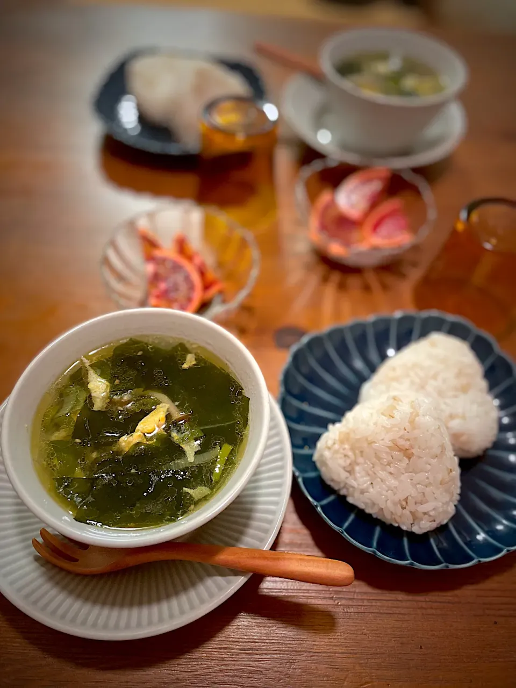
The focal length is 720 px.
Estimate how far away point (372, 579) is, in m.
0.415
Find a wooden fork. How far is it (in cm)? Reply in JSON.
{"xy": [192, 552], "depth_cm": 38.7}
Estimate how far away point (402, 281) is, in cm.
54.8
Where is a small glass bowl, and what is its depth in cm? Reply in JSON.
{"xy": [203, 239], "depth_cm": 54.1}
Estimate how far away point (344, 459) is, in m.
0.420
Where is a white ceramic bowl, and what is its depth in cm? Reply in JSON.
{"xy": [381, 110], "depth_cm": 56.7}
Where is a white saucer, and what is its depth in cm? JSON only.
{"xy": [326, 140], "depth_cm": 62.5}
